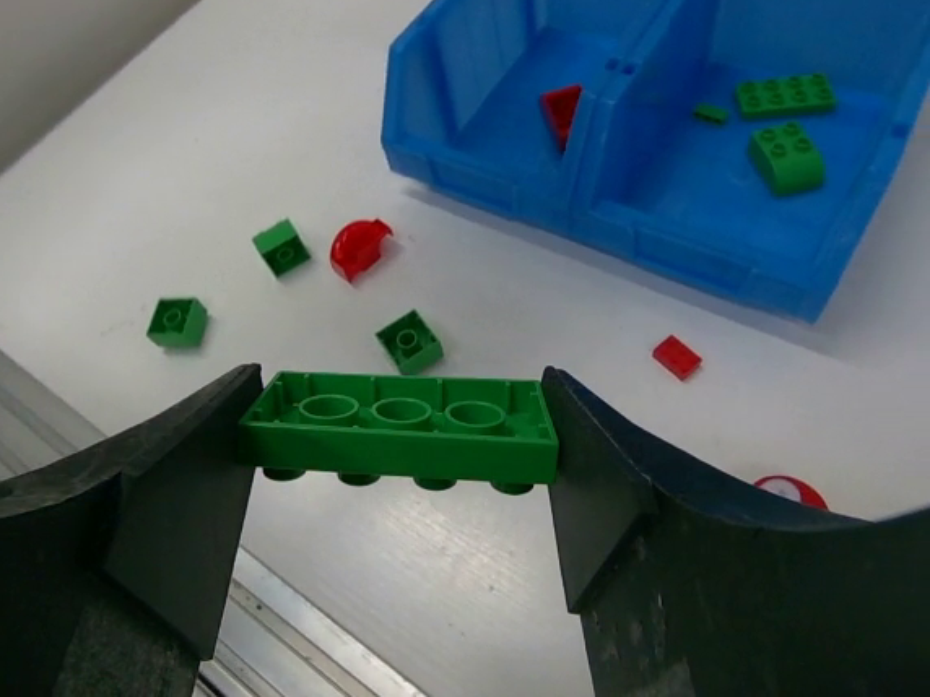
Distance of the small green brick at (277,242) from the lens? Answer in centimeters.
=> 46.6 centimetres
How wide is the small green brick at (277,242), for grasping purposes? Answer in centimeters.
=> 3.0 centimetres
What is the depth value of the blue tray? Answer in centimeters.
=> 39.7 centimetres
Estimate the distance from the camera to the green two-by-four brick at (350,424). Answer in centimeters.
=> 13.0 centimetres
